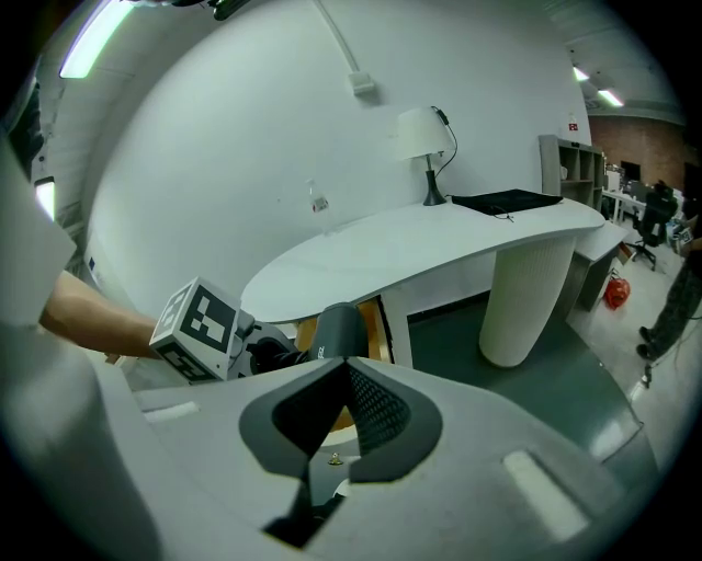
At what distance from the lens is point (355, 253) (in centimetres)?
40.7

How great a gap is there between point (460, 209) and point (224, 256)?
3.715 ft

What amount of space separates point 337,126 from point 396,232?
533 millimetres

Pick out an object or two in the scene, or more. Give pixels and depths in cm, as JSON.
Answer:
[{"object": "white lamp", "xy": [421, 135], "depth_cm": 40.7}]

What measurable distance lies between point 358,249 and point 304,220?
421 millimetres

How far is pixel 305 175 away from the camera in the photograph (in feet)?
2.093

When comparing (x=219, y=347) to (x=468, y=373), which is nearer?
(x=219, y=347)

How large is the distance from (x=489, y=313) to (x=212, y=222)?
4.767 ft

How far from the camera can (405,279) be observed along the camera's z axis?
0.256 meters

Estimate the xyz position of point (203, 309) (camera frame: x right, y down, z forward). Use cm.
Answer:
(-13.1, 2.9, 12.2)

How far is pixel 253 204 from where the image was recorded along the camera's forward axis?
69.2cm

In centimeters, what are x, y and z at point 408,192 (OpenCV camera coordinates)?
(27.0, -37.8, 65.9)

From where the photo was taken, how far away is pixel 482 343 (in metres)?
0.683

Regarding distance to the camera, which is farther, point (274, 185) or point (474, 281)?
point (474, 281)

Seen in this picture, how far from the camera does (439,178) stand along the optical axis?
601 mm

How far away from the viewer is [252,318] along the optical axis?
0.617ft

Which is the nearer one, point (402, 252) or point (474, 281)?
point (402, 252)

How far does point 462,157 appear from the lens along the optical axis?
55.0cm
